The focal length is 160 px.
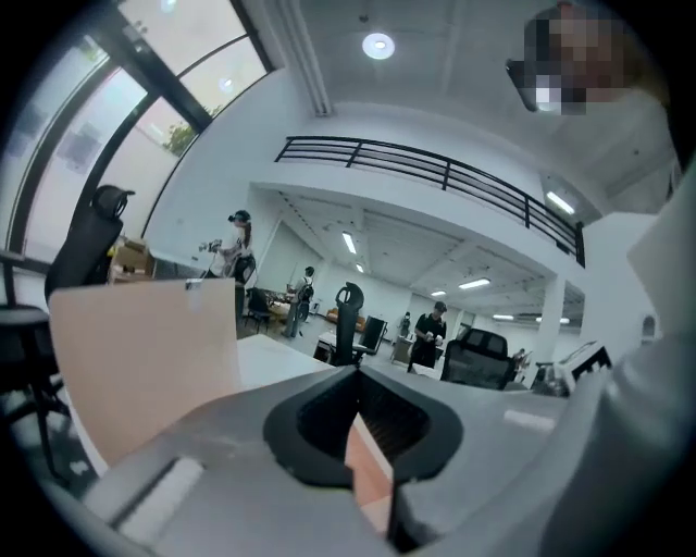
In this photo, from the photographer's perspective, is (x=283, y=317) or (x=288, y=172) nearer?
(x=288, y=172)

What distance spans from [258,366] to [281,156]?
3.657 meters

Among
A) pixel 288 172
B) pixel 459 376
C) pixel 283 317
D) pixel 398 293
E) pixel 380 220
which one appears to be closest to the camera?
pixel 459 376

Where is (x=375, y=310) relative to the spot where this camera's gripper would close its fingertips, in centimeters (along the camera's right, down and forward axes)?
(78.3, 88.8, 540.0)

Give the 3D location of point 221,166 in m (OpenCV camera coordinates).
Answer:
(-2.023, -1.795, 1.795)

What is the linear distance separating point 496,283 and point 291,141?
5476 mm

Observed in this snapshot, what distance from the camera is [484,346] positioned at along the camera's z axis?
922 mm

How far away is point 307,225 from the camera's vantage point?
446.4 centimetres

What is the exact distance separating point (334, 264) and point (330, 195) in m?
3.776

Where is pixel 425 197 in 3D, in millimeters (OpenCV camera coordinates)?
(933, -1096, 1845)

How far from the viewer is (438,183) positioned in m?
2.011

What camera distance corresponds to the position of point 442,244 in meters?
2.764

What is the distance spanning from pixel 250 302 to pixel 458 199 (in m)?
3.989

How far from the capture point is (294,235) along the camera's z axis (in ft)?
14.226

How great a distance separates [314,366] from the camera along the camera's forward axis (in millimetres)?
600

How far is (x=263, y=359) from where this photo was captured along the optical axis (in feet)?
1.635

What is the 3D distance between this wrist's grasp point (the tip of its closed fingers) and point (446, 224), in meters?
2.274

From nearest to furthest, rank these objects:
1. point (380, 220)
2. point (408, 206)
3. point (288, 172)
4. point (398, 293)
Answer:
point (408, 206) < point (288, 172) < point (380, 220) < point (398, 293)

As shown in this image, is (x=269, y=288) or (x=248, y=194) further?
(x=269, y=288)

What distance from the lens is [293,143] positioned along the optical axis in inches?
102.49

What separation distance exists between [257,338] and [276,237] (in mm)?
3656

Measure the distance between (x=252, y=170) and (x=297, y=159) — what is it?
2.748 ft

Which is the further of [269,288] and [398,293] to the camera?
[398,293]

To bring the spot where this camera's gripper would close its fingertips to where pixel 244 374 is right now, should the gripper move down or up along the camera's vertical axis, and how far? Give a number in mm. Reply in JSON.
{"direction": "down", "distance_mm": 203}

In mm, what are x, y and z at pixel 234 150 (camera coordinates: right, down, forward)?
(-1886, -2119, 1836)

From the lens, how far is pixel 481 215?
1.694m

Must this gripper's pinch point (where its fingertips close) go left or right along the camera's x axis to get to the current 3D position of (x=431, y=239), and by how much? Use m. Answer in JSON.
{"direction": "right", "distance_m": 1.437}
